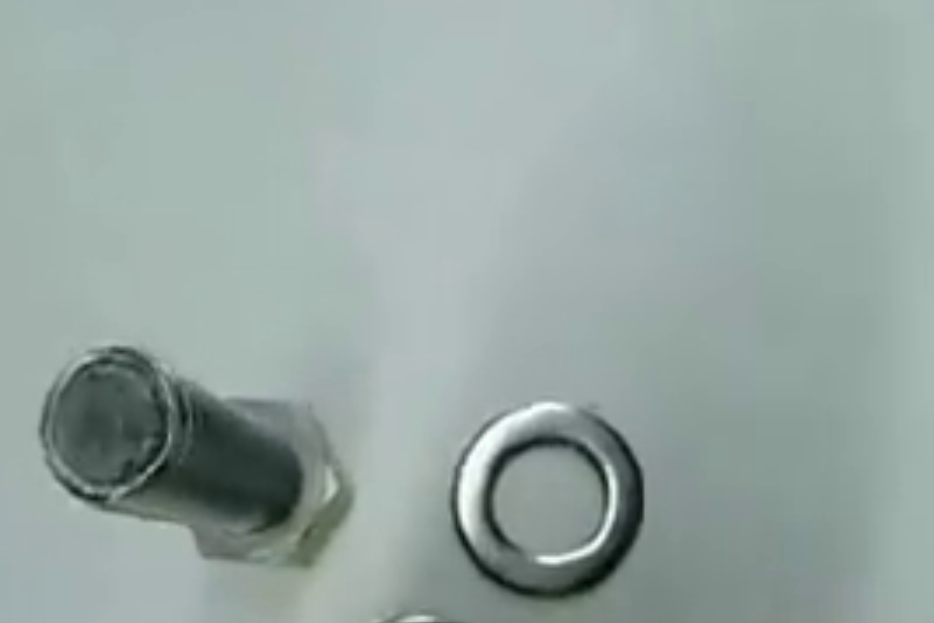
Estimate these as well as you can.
Q: Does a 7cm opening suffice to grasp the silver washer at x=540, y=425 across its width? (yes/no)
A: yes
Q: Depth reading at the silver washer at x=540, y=425 in centimeters? No need to be exact.
A: 14cm
